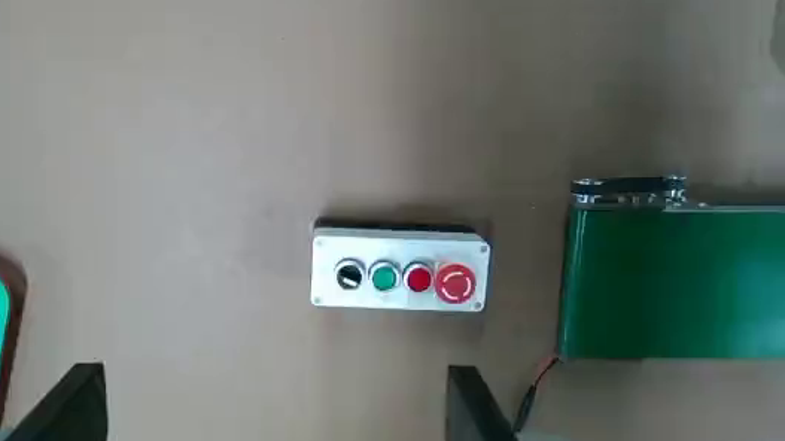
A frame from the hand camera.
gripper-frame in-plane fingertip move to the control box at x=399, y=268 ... Right by 9 cm, down by 8 cm
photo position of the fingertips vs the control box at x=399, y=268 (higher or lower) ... Lower
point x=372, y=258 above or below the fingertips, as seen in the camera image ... Above
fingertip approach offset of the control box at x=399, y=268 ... 39 cm
